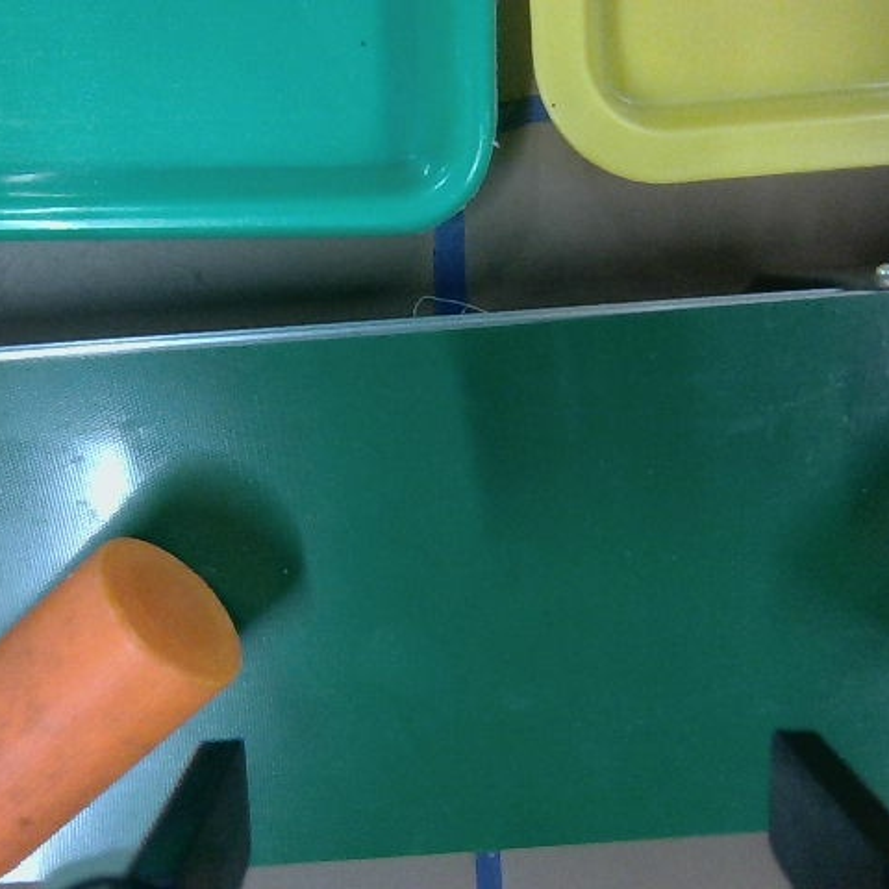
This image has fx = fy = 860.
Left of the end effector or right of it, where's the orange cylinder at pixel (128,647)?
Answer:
left
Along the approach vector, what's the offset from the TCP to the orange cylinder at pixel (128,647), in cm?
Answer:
about 3.1 centimetres
